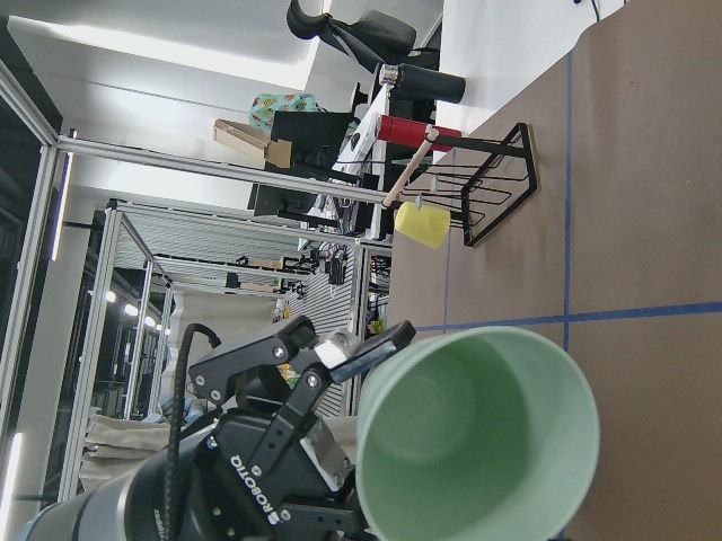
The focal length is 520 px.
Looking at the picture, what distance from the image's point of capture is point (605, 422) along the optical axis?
24.30 inches

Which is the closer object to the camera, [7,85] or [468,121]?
[7,85]

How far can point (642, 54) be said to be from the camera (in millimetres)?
626

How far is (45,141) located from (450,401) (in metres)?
1.359

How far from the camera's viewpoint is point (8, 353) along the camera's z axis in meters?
1.227

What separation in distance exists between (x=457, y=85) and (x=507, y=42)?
21.6 cm

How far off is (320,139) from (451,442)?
2148 millimetres

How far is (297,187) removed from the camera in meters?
1.445

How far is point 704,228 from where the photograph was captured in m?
0.516

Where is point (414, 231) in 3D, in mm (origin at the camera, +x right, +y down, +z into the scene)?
(95, -67, 934)

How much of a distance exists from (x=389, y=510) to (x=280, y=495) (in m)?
0.085

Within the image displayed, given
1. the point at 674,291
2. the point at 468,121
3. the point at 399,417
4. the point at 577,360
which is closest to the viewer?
the point at 399,417

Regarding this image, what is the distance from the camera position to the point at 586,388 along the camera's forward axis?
0.567 ft

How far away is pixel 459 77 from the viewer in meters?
1.417

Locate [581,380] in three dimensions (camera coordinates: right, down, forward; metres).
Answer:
(0.073, 0.037, 0.173)

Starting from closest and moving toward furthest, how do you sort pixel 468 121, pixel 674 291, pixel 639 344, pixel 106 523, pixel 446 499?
pixel 446 499
pixel 106 523
pixel 674 291
pixel 639 344
pixel 468 121

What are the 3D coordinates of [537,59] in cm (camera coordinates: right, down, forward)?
(35.9, -42.8, 106.0)

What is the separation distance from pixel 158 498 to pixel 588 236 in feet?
1.994

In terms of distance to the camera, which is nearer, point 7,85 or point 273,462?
point 273,462

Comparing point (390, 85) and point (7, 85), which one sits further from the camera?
point (390, 85)

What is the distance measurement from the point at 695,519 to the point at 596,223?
349 millimetres

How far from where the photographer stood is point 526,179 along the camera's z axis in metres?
0.842

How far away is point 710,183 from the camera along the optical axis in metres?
0.516
